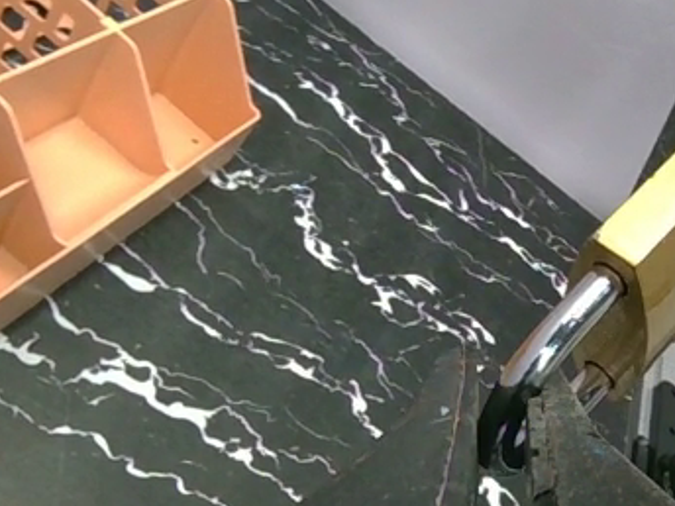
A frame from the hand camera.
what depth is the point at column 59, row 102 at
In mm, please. Roughly 451 millimeters.
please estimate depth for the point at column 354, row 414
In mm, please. Around 492 millimeters.
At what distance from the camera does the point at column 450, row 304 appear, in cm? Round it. I'd say 58 centimeters.
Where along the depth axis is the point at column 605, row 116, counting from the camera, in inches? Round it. Close to 28 inches.
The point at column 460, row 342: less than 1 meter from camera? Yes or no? yes
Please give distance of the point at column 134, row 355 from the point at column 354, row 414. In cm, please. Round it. Approximately 12 centimeters.
